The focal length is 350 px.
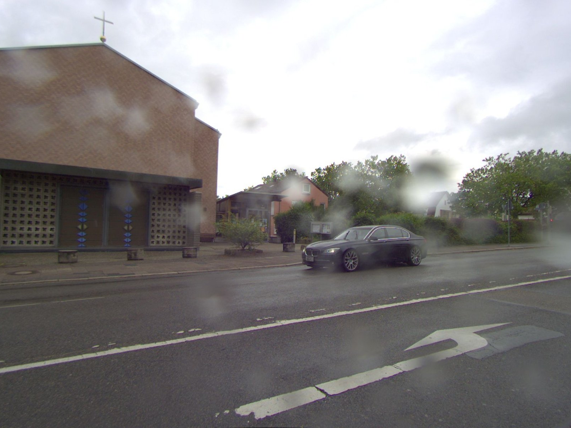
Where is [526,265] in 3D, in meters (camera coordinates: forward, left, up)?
(11.70, -7.75, -1.60)

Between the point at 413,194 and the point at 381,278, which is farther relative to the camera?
the point at 413,194

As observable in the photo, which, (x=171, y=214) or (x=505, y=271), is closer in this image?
(x=505, y=271)

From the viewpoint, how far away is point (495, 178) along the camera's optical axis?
50856 millimetres

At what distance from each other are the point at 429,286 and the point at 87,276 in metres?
8.86

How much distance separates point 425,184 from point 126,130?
39.9m

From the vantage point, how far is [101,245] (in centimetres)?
1726

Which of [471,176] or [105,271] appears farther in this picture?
[471,176]

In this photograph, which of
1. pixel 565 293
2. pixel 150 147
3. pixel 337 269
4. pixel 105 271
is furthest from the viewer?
pixel 150 147

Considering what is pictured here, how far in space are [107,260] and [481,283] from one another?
11.4 m

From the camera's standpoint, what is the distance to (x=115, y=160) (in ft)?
71.3

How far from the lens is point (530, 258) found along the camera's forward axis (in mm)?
14291

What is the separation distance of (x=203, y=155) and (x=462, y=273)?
22.1 meters

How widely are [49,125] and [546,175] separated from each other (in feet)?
191

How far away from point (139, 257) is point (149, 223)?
23.0 feet

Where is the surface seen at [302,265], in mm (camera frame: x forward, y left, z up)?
(12144, -558, -1727)

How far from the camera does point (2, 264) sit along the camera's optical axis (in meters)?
10.5

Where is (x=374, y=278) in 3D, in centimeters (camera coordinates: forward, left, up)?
(910, -226, -157)

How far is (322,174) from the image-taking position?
77.9m

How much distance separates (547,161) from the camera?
161 feet

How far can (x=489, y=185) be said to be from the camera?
5179 centimetres

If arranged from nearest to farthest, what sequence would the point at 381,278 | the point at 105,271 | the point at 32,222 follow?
the point at 381,278 < the point at 105,271 < the point at 32,222

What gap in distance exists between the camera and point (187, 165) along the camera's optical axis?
80.3 feet
